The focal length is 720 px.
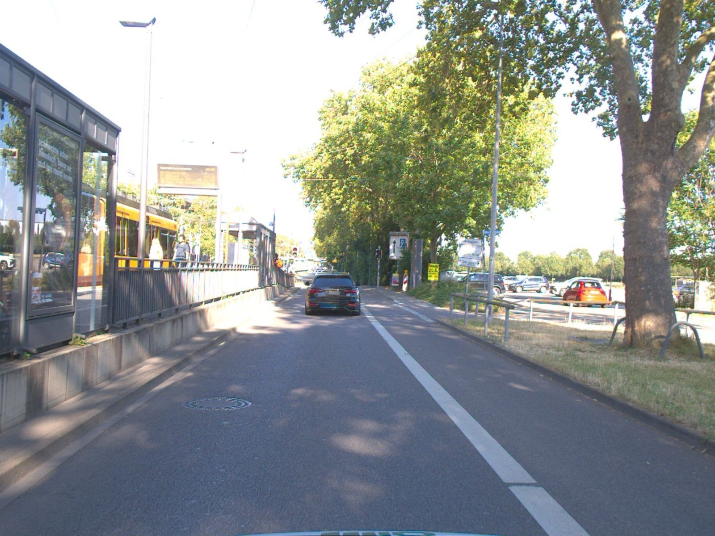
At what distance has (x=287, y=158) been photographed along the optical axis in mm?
57188

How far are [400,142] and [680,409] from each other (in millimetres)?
31751

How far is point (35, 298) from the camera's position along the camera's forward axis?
6802mm

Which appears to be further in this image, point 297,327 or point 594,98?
point 594,98

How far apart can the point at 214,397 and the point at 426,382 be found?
9.76 ft

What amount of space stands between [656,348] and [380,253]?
55037mm

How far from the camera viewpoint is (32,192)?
6.59 m

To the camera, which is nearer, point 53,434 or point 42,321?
point 53,434

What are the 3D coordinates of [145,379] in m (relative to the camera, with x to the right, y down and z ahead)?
(-2.64, 1.32, 8.90)

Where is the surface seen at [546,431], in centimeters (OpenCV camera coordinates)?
(180, 148, 694)

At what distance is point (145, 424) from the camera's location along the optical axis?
22.3ft

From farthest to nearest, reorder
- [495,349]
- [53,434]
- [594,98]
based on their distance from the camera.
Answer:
[594,98] → [495,349] → [53,434]

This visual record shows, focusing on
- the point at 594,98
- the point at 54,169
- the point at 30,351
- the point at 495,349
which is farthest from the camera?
the point at 594,98

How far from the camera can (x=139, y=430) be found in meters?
6.60

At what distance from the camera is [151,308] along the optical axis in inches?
450

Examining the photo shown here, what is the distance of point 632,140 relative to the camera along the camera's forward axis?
14.9 metres

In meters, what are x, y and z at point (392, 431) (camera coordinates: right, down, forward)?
(0.33, 1.45, 6.75)

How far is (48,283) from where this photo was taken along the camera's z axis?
280 inches

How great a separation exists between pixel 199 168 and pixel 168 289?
286 inches

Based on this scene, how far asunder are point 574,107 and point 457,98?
3833 millimetres

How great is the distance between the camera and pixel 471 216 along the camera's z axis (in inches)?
1455

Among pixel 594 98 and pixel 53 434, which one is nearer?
pixel 53 434

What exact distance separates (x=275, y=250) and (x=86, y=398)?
98.6ft
